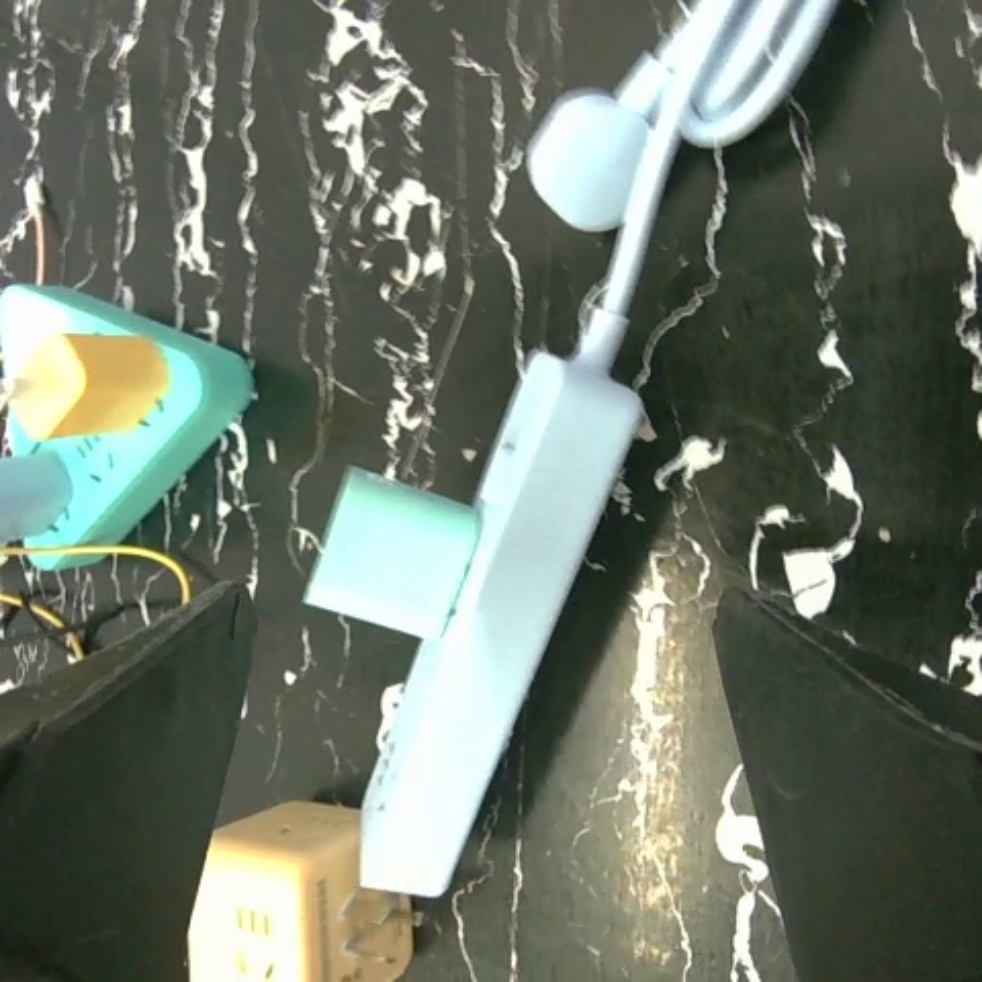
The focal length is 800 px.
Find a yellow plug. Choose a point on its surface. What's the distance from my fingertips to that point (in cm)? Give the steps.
Where the fingertips would meet: pixel (483, 604), depth ≈ 14.9 cm
Yellow plug: pixel (86, 383), depth ≈ 29.4 cm
Ahead = object depth - fingertip depth = 29.4 - 14.9 = 14.5 cm
Right of the fingertips ≈ -14.8 cm
Down from the fingertips ≈ -6.2 cm
Total distance = √(ahead² + right² + down²) = √(14.5² + (-14.8)² + (-6.2)²) = 21.6 cm
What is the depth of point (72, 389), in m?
0.293
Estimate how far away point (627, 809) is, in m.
0.250
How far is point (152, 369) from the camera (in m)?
0.324
